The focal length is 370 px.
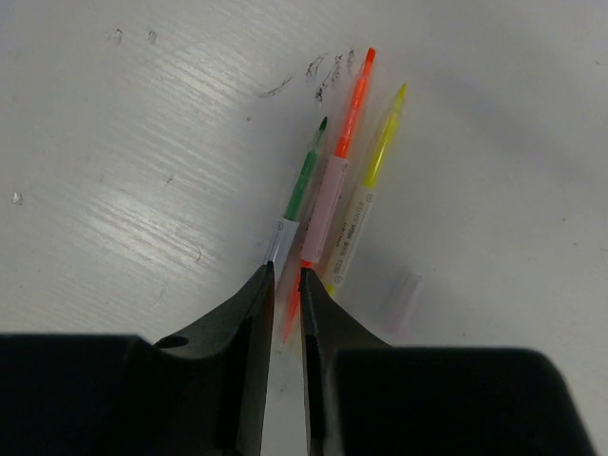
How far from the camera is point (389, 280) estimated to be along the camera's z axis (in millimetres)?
185

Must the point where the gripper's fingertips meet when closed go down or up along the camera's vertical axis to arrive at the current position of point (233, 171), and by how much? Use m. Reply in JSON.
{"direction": "up", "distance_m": 0.044}

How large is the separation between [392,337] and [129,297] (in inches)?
5.24

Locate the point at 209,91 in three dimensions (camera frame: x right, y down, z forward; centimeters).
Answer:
(-3.9, -5.8, 15.4)

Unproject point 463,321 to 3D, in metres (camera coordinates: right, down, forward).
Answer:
(0.085, 0.048, 0.196)

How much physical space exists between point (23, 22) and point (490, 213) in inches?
8.44

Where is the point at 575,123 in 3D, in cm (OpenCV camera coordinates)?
(12.8, -5.0, 17.2)

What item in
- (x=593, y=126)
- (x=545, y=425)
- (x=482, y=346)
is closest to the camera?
(x=545, y=425)

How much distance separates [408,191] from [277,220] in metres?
0.062

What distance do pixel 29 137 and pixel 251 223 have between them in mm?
98

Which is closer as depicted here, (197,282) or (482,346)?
(197,282)

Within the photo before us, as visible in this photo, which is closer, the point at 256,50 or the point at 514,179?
the point at 256,50

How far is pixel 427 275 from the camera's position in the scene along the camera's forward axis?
0.187 meters

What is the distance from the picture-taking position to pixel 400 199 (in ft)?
0.572

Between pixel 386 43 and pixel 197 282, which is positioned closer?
pixel 386 43

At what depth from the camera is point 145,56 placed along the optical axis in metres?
0.148

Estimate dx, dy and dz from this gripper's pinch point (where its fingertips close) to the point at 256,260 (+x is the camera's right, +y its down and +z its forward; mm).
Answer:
(-16, -3, 27)

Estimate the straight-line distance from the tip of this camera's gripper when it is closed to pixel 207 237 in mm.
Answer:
46

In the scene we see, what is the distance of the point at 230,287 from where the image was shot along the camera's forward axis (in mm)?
178

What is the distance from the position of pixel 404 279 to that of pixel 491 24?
0.394 ft

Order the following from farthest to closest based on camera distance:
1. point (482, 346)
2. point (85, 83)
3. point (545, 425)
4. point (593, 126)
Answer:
1. point (482, 346)
2. point (593, 126)
3. point (85, 83)
4. point (545, 425)

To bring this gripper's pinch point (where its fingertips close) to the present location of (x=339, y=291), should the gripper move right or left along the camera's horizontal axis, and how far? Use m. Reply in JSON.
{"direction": "right", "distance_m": 0.024}

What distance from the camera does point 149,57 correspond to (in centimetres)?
14.8

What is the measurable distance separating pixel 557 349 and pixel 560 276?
0.147 feet

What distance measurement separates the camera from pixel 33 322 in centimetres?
17.4

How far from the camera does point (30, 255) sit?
0.165m

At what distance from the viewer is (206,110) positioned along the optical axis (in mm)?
155
